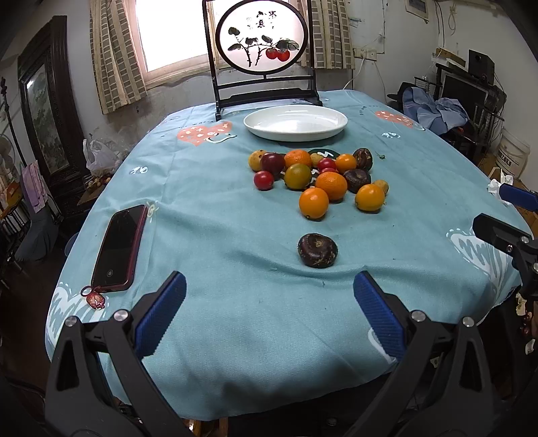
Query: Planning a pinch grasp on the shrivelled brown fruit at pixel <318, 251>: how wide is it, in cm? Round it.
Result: It measures about 4 cm.
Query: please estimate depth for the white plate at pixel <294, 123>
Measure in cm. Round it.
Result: It's roughly 51 cm from the lens.
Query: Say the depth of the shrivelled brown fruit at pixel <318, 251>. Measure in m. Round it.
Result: 0.20 m or so.
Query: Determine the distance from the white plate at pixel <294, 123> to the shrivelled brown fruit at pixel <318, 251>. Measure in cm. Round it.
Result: I'd say 41 cm.
